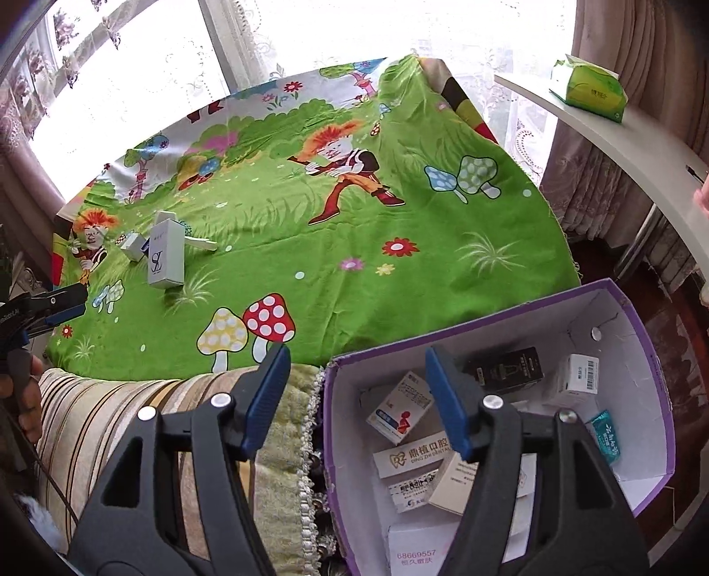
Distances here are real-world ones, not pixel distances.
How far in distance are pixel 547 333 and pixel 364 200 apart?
0.289 metres

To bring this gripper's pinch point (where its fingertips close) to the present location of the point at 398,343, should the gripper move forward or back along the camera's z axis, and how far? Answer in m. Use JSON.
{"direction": "forward", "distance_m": 0.076}

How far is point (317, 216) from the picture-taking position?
331mm

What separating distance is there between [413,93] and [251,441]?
449 millimetres

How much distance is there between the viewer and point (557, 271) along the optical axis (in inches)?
8.76

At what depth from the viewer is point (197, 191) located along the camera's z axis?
46.7 cm

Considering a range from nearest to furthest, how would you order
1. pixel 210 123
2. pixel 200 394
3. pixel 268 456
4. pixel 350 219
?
1. pixel 268 456
2. pixel 200 394
3. pixel 350 219
4. pixel 210 123

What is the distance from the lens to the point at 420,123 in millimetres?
345

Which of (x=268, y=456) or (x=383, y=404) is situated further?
(x=383, y=404)

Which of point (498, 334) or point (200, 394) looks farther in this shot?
point (498, 334)

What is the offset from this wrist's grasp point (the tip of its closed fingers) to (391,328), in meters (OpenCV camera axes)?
(0.026, 0.006, 0.091)

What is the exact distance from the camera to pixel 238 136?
50.8cm

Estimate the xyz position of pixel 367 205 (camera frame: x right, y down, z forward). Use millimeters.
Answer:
(10, -86, 328)

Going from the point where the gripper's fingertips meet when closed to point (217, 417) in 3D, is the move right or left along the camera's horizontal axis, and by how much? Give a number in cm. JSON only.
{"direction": "left", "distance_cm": 4.1}

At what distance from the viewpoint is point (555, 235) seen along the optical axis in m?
0.233

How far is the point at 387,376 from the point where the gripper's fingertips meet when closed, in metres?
0.146

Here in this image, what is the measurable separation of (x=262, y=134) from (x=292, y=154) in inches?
4.90

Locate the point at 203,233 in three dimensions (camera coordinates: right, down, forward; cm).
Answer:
(-23.3, -6.3, 35.9)

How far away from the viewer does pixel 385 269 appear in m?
0.256

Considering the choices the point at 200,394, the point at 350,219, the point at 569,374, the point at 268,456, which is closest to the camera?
the point at 268,456

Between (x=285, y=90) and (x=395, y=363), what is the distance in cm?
60.9

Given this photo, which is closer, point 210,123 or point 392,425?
point 392,425

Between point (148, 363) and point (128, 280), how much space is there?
19.8 centimetres

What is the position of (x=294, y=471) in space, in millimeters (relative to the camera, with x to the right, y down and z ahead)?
(-41, 124, 137)

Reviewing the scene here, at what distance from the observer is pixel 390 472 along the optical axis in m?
0.218

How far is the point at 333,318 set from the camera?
0.236 meters

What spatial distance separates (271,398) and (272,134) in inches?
21.55
